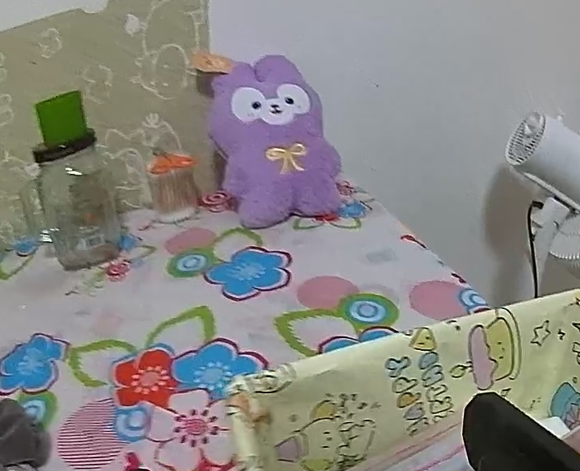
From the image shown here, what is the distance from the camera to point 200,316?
16.11 inches

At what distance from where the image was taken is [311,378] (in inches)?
7.76

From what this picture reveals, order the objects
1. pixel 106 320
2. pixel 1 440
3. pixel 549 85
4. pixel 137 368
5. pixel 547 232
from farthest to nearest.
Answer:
pixel 549 85, pixel 547 232, pixel 106 320, pixel 137 368, pixel 1 440

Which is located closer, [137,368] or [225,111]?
[137,368]

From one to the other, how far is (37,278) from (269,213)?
276 mm

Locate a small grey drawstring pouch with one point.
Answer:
(4, 442)

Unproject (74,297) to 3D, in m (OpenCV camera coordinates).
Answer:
(-0.219, 0.053, 0.462)

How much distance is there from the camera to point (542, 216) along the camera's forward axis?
664 millimetres

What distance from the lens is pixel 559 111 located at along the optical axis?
0.785 m

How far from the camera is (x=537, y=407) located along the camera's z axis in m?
0.252

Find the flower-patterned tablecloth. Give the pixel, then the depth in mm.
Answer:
(216,275), 467 mm

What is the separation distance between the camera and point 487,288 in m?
0.915

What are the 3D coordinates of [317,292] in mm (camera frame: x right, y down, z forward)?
(24, 50, 424)

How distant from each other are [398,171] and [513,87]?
25.3 centimetres

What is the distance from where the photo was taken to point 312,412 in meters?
0.204

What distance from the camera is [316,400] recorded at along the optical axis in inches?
7.98

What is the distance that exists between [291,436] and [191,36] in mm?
529

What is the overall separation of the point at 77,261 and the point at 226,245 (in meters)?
0.167

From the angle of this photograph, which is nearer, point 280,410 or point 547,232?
point 280,410
